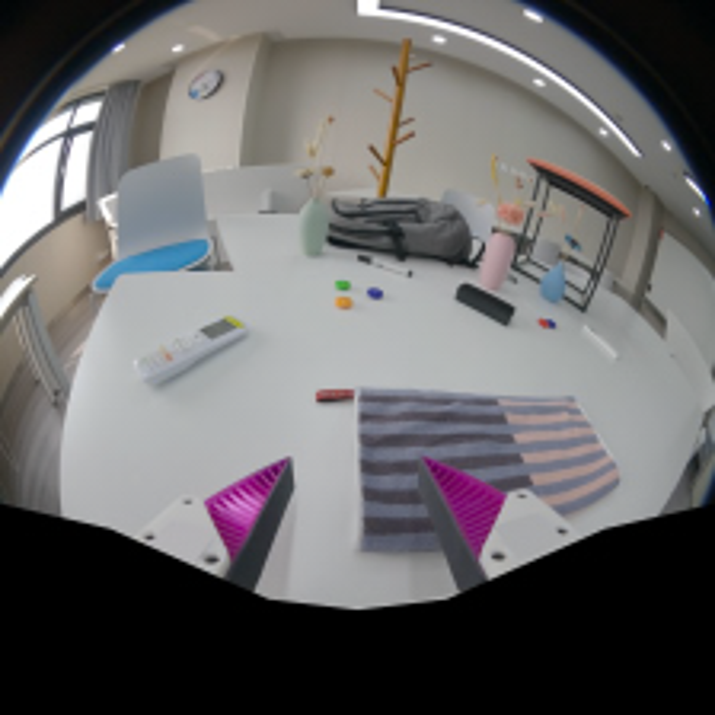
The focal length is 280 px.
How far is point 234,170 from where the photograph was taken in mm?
1176

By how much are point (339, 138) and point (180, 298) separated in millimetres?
2490

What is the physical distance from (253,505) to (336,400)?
0.660ft

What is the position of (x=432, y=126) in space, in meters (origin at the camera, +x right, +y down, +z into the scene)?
(0.716, -2.213, 1.902)

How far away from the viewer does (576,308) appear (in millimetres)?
760

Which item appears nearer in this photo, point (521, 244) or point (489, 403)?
point (489, 403)

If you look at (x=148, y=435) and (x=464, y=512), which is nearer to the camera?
(x=464, y=512)

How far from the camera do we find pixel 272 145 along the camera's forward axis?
79.07 inches

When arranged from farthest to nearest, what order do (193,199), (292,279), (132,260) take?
(193,199)
(132,260)
(292,279)

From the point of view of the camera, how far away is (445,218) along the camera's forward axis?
71.3 centimetres

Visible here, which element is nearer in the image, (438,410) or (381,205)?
(438,410)

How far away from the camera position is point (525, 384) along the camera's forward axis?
0.370 m

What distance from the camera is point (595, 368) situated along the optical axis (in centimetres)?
45.2

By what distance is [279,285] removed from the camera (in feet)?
1.665

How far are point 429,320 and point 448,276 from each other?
0.945 ft

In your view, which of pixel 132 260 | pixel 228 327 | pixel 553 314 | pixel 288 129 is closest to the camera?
pixel 228 327

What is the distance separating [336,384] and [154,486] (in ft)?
0.760

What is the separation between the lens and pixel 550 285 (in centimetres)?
69.5

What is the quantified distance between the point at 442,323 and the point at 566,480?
13.07 inches

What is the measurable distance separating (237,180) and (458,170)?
2.107m

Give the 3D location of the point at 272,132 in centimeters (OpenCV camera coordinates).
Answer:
(-81.4, -214.2, 191.2)

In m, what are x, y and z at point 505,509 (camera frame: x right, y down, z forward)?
(0.058, 0.060, 0.086)

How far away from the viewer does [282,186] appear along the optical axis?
4.336ft
